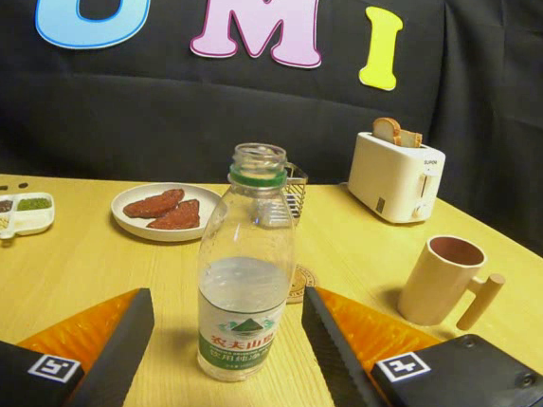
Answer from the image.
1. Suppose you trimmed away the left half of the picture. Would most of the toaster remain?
yes
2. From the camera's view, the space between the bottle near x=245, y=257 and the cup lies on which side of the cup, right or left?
left
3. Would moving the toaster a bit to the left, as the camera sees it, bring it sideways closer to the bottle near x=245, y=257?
yes
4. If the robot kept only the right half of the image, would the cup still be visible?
yes
